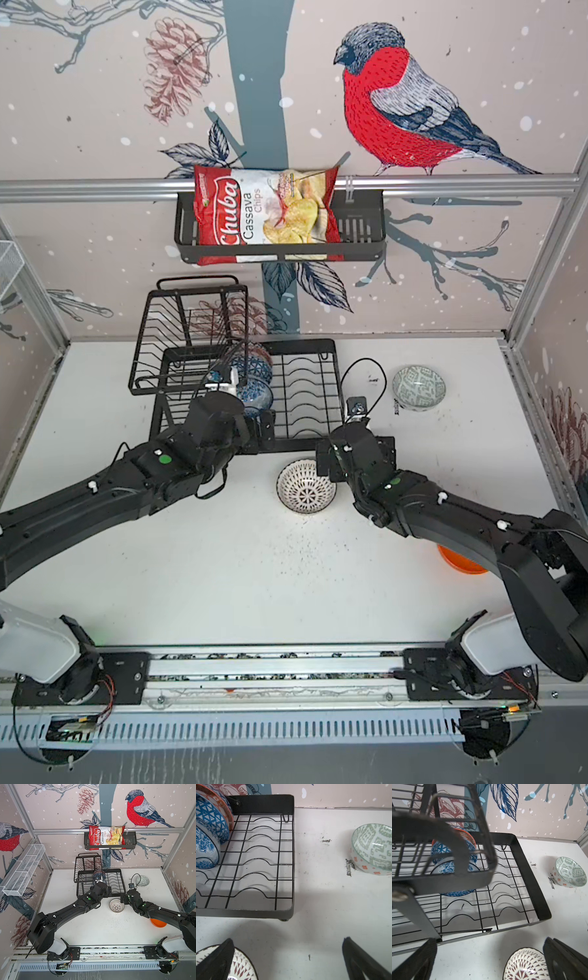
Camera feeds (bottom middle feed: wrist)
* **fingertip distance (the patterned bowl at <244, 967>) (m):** 0.11
